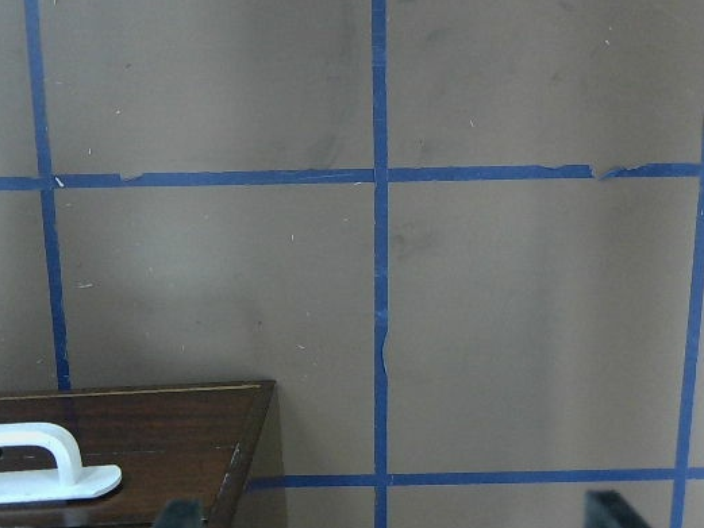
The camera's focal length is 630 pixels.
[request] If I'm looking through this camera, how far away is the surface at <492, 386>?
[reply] 48.6 cm
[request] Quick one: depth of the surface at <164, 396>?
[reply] 45.7 cm
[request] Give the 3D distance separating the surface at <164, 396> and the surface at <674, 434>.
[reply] 39.6 cm
